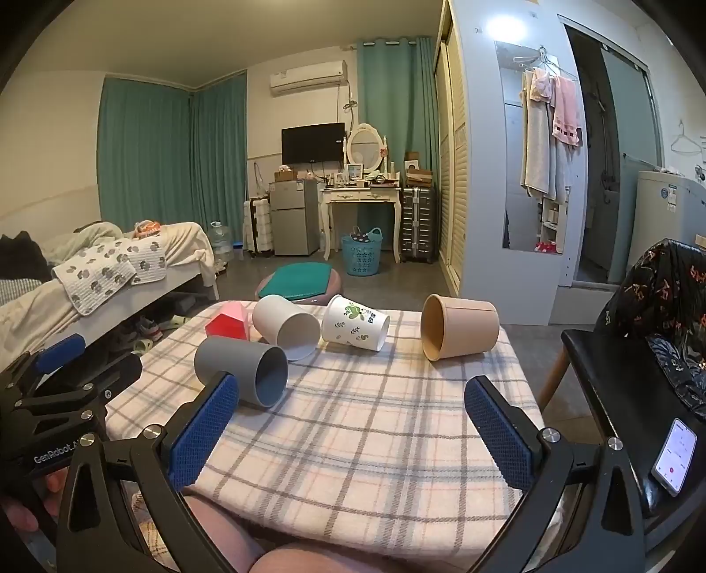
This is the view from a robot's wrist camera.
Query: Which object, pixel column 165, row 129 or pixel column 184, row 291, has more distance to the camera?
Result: Pixel column 165, row 129.
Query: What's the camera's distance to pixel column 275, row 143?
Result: 2.72 m.
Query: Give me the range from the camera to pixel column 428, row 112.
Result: 2.22 m.
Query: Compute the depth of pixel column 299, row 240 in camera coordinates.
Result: 2.75 m.
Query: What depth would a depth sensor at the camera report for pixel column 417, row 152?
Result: 2.44 m.
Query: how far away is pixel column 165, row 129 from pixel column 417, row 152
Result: 3.07 m.
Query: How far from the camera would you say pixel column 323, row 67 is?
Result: 2.14 m.
